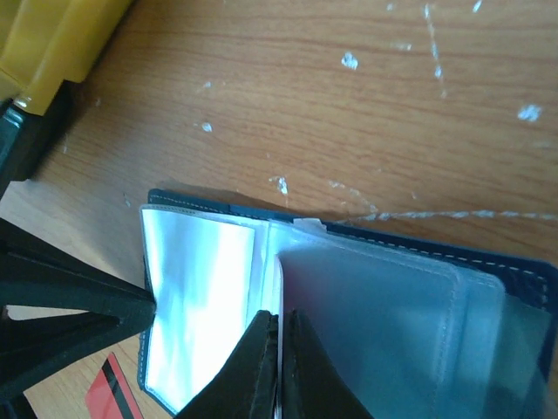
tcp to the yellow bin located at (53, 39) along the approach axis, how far About 10.8 cm along the axis.
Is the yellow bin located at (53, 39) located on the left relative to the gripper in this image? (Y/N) Y.
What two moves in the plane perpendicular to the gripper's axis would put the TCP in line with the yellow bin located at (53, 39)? Shift 11.0 cm to the left and 7.0 cm up.
